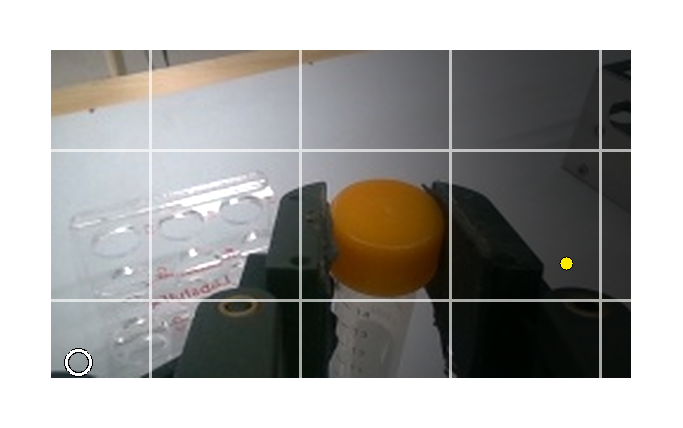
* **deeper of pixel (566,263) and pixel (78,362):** pixel (566,263)
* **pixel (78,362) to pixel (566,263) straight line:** 25.4 centimetres
